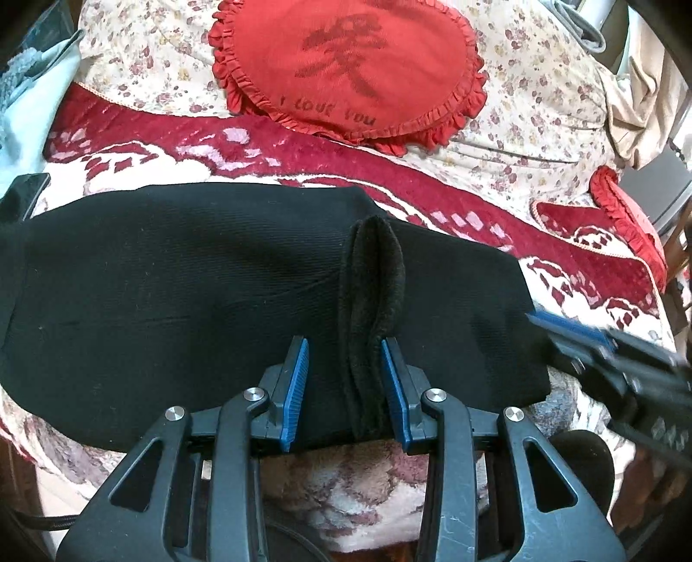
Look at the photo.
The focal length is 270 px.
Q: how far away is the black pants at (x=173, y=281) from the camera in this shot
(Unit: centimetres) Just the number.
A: 11.6
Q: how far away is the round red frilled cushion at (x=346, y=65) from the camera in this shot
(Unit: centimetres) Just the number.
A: 25.5
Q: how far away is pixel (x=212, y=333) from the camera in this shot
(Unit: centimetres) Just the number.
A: 11.4
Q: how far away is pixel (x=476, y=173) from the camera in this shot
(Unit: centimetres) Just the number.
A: 45.3
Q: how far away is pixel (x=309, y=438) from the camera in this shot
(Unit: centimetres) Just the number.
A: 10.2
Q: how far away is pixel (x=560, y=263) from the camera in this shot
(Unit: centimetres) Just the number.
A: 29.7
